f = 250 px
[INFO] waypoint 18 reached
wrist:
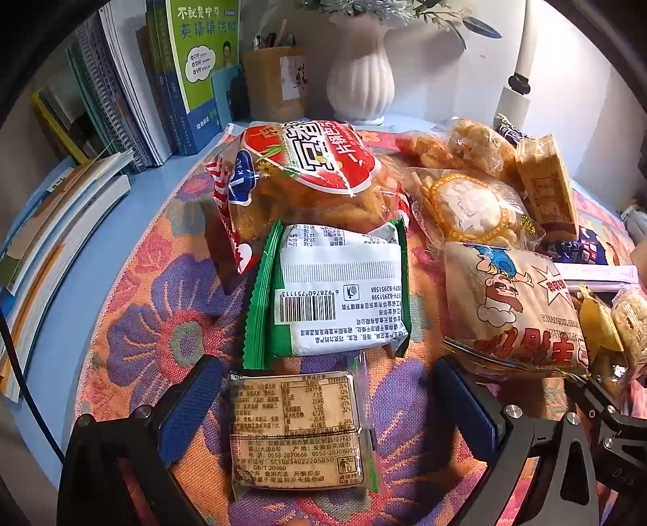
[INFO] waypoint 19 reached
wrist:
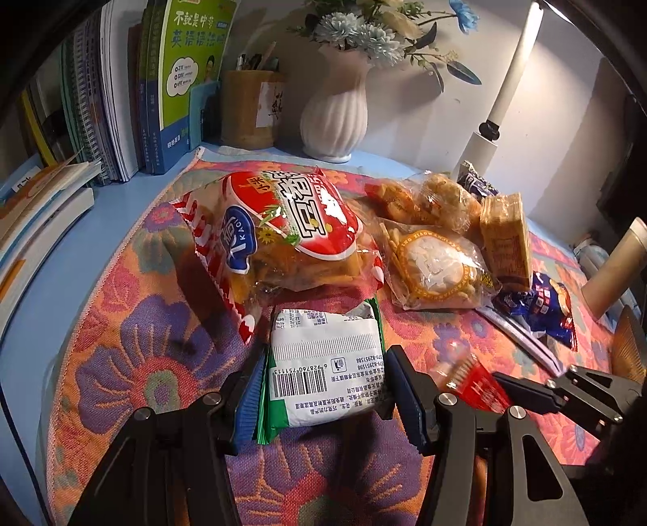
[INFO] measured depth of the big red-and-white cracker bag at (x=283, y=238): 10 centimetres
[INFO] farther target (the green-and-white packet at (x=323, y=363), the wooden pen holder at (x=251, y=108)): the wooden pen holder
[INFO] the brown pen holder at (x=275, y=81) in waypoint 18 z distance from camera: 25 centimetres
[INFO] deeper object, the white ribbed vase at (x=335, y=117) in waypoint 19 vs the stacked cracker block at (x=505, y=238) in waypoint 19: the white ribbed vase
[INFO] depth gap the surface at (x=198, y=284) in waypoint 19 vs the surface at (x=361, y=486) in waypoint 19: 5 centimetres
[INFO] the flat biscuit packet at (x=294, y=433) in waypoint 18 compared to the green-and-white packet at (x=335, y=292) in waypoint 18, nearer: the flat biscuit packet
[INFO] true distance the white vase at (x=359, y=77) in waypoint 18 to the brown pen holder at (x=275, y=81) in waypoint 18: 12 centimetres
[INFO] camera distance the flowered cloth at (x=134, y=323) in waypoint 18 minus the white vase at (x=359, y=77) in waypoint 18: -11 centimetres
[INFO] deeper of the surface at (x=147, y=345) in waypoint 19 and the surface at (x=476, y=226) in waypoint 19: the surface at (x=476, y=226) in waypoint 19
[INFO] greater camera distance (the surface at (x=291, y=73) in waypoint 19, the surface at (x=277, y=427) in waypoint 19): the surface at (x=291, y=73) in waypoint 19
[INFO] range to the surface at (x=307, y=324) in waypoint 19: 11 centimetres
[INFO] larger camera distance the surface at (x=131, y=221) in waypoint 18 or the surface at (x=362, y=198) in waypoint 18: the surface at (x=131, y=221) in waypoint 18
